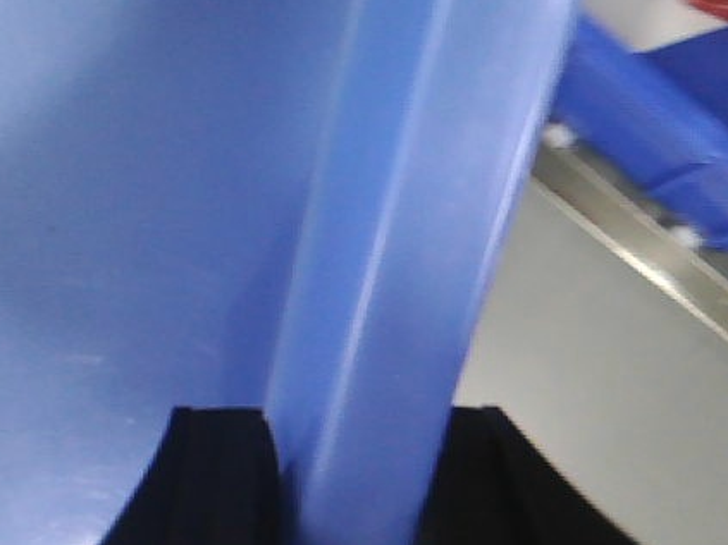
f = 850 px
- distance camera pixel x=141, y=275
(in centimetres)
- 17.2 cm
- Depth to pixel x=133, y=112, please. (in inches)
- 6.5 in
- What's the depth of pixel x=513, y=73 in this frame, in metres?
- 0.090 m
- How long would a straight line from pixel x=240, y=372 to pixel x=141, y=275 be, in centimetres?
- 2.8 cm
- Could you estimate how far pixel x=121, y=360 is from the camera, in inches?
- 6.8 in
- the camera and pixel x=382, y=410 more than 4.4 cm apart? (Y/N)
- Y
